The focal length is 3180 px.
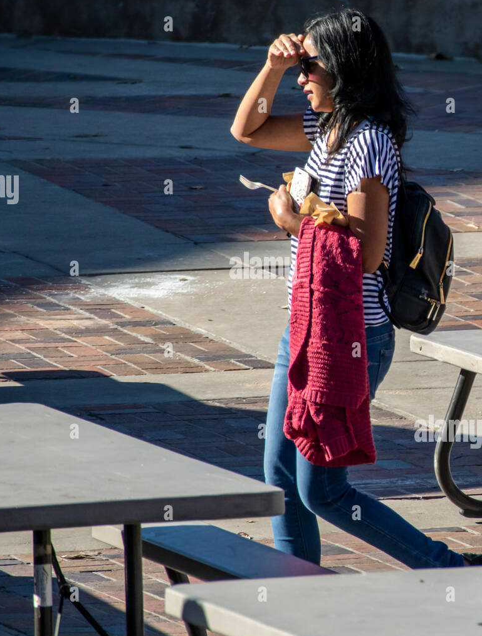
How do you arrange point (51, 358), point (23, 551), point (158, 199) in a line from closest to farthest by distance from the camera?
point (23, 551) < point (51, 358) < point (158, 199)

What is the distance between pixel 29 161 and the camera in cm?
2386

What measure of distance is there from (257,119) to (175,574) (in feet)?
5.83

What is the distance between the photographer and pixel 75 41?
37745mm

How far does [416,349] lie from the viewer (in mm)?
11911

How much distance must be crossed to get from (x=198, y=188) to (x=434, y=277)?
13434 millimetres

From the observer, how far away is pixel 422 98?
96.5ft

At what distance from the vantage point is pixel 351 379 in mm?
8445

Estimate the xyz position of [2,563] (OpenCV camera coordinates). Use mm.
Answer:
(-785, 809, 10472)

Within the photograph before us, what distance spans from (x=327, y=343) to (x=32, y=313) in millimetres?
8318

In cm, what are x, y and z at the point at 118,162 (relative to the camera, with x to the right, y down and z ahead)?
(-92, -117, 2384)

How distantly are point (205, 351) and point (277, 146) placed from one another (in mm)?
5775

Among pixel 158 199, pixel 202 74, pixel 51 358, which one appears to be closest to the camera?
pixel 51 358

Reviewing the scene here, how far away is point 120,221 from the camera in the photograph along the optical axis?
801 inches

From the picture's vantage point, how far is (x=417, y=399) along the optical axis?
46.2 feet

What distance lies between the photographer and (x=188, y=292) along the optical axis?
57.6 ft

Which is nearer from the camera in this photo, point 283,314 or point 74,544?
point 74,544

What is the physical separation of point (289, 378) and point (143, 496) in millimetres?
1849

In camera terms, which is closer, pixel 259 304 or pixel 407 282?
pixel 407 282

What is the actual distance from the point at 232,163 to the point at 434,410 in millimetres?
10352

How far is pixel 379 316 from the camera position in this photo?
28.9ft

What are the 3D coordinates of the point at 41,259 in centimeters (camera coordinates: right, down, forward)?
(-118, -34, 1868)

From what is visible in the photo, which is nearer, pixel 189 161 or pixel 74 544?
pixel 74 544
